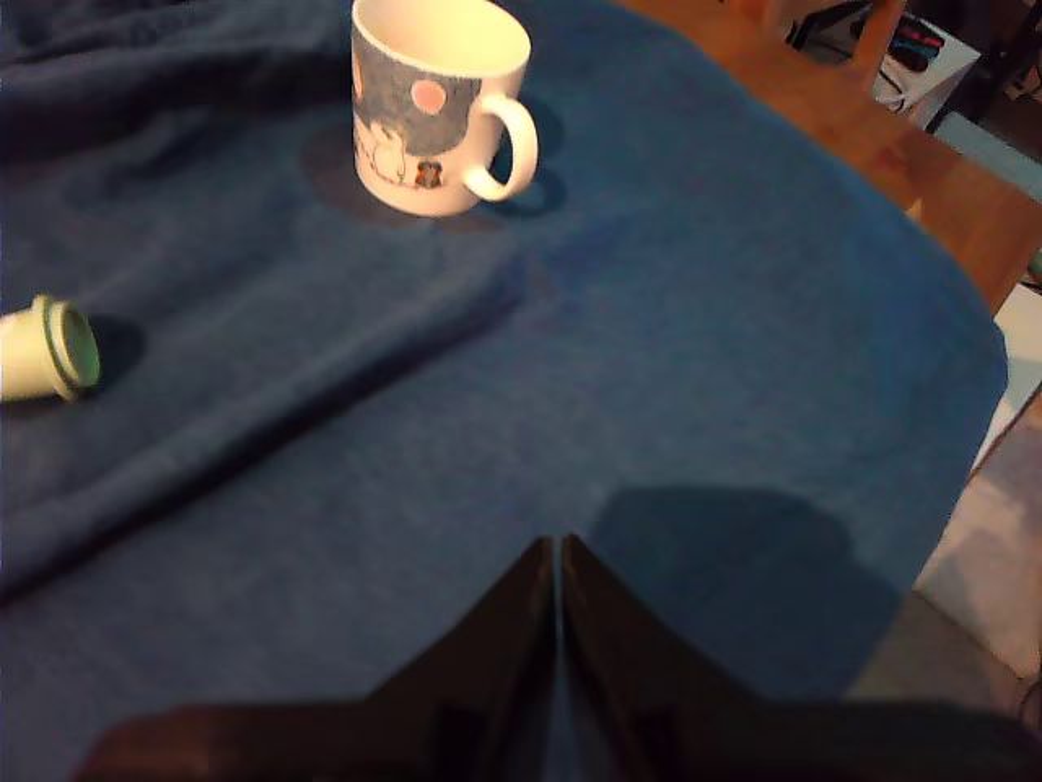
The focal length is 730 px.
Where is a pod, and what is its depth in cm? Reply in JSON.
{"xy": [46, 346], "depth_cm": 24.1}
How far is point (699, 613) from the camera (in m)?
0.269
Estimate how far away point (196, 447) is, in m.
0.245
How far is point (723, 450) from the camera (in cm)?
32.0
